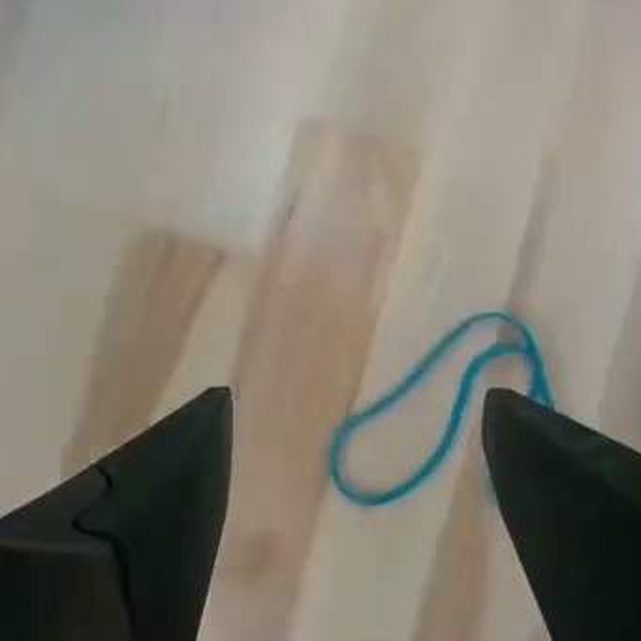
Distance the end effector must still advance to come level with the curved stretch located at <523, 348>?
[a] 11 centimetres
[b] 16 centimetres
[a] 11 centimetres
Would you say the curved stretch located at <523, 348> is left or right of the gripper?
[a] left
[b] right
[b] right
